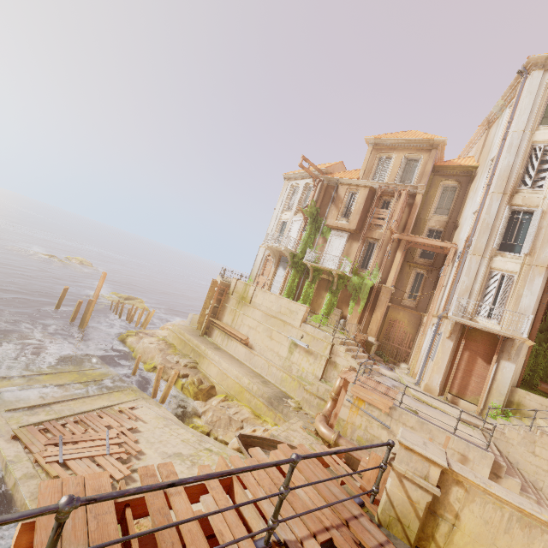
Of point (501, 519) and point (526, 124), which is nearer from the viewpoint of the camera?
point (501, 519)

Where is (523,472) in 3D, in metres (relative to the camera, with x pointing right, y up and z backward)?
(10.42, -8.27, -11.44)

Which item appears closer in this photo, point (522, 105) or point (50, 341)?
point (522, 105)

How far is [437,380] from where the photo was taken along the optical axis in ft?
50.8

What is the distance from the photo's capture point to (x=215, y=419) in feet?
51.8

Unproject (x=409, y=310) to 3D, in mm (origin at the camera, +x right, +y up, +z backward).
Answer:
(10758, -2885, -21719)

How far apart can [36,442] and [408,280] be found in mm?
24247

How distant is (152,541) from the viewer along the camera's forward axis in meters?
2.82

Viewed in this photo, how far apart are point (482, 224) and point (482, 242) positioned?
1.10 m

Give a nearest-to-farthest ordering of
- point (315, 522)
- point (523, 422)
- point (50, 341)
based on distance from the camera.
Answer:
1. point (315, 522)
2. point (523, 422)
3. point (50, 341)

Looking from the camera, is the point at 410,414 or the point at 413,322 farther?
the point at 413,322

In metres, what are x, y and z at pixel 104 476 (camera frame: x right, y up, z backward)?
(-1.81, -2.15, -2.91)

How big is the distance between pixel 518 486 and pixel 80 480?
43.8 feet

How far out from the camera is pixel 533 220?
1503 centimetres

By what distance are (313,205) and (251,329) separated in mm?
13031

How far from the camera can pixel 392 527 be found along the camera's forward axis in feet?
12.2

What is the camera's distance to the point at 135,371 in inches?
733

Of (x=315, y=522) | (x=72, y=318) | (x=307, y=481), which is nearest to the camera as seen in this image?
(x=315, y=522)

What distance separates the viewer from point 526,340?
1301cm

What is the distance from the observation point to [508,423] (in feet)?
42.1

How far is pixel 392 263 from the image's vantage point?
21891mm

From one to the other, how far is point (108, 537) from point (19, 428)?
43.2 ft

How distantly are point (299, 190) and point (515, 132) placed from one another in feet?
55.4
